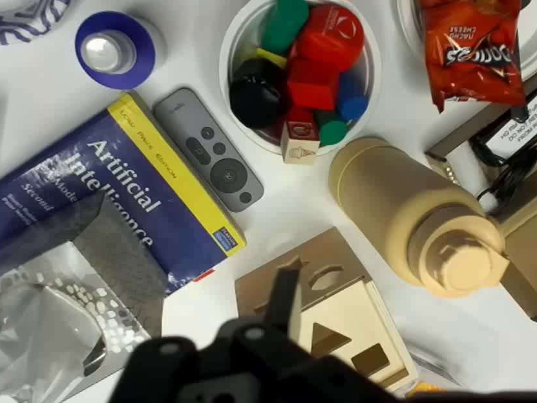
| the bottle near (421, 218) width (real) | 3 inches. |
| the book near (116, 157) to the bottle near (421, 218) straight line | 11 inches. |
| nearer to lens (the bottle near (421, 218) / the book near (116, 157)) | The bottle. |
